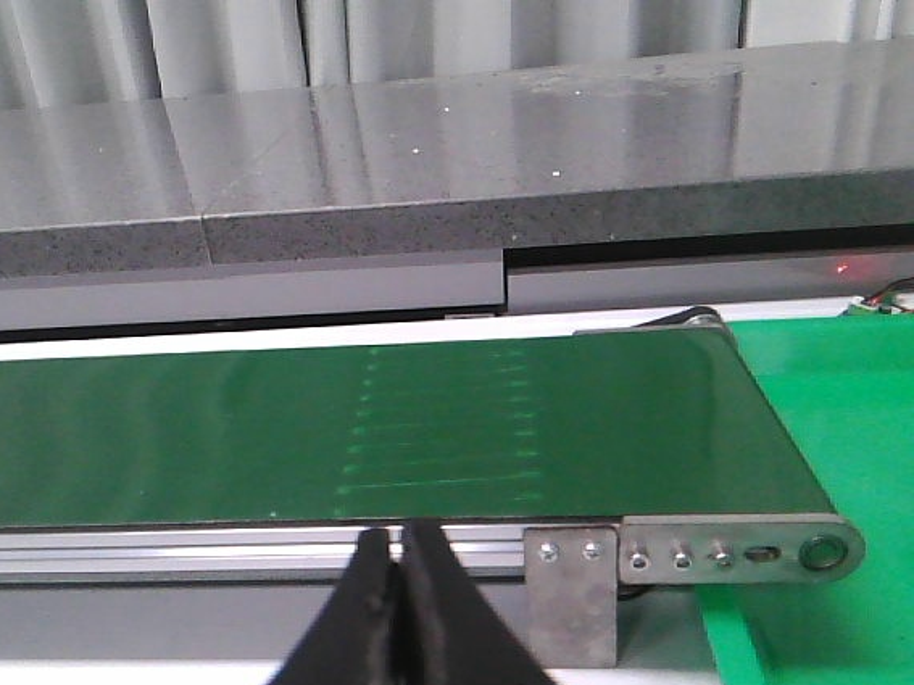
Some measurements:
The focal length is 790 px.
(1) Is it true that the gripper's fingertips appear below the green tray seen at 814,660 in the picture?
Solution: No
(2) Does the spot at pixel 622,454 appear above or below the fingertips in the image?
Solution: Above
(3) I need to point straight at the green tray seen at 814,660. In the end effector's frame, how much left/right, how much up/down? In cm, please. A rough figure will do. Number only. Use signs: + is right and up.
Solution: (16, -14)
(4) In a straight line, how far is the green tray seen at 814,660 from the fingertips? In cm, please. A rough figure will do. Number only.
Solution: 25
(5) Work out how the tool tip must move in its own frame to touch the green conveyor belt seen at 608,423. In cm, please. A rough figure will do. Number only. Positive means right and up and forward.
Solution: (9, -7, 21)
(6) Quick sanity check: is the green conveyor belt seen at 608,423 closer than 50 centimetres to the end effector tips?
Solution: Yes
